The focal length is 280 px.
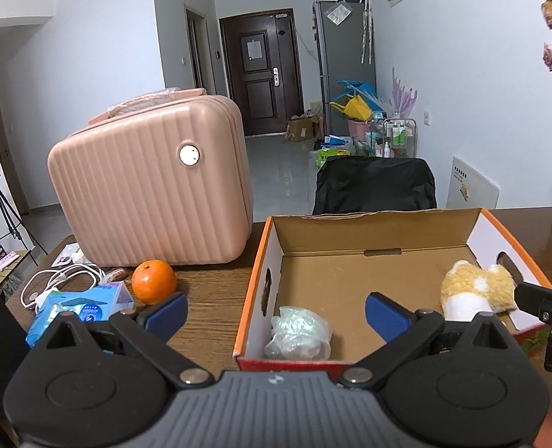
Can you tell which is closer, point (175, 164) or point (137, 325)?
point (137, 325)

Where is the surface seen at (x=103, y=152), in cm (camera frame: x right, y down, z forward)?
(-22.6, -9.4, 30.8)

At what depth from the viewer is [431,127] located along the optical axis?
145.2 cm

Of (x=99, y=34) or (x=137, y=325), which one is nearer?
(x=137, y=325)

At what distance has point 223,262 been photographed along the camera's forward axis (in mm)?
395

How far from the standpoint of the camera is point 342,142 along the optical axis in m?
2.625

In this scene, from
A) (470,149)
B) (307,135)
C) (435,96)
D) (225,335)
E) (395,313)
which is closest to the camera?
(395,313)

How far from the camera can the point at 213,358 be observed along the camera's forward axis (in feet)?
0.887

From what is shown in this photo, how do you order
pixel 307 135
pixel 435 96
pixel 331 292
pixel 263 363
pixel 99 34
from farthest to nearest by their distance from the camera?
pixel 307 135
pixel 99 34
pixel 435 96
pixel 331 292
pixel 263 363

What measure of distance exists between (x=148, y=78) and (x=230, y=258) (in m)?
2.483

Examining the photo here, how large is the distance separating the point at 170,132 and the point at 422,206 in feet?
3.349

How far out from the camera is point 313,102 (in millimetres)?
4183

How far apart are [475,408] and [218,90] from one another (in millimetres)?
4252

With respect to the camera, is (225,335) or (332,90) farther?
(332,90)

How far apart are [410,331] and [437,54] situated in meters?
1.690

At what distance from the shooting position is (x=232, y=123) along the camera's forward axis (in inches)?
13.41

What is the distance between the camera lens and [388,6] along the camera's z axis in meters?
1.602

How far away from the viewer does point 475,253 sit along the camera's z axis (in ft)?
1.118

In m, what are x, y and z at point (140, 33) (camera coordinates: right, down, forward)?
(-1.238, -1.745, 1.884)

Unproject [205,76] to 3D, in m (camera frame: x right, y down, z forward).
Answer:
(-0.961, -2.016, 3.364)

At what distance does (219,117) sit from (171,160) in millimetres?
77

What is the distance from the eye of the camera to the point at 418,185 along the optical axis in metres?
1.030

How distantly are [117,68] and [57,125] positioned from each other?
109.0 cm
